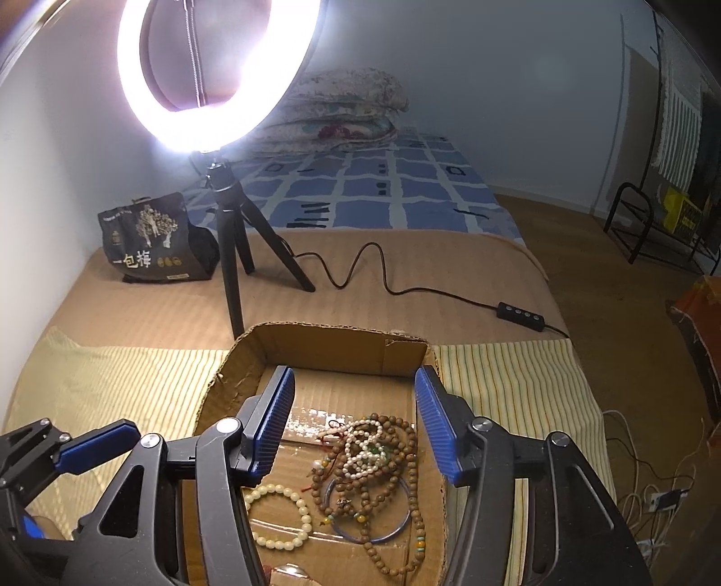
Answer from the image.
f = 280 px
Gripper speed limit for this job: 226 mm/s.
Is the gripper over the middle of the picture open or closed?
Open

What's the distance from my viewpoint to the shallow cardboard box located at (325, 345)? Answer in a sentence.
The camera depth at the shallow cardboard box located at (325, 345) is 9.6 inches.

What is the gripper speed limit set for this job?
226 mm/s

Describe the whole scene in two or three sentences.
An open cardboard box holding beaded strings and bracelets sits on a bed, with black and blue gripper jaws reaching over it. Behind the box, a lit ring light stands on a small tripod beside a dark bag. Stacked bedding lies at the far end of the bed, and a rack stands on the floor to the right.

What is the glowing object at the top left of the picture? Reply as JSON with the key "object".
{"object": "ring light"}

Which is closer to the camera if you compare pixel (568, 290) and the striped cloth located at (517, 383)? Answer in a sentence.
Of pixel (568, 290) and the striped cloth located at (517, 383), the lower depth value goes to the striped cloth located at (517, 383).

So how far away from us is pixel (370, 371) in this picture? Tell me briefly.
Looking through the camera, pixel (370, 371) is about 10.2 inches away.

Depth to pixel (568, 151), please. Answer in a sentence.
From where the picture was taken, pixel (568, 151) is about 42.8 inches away.

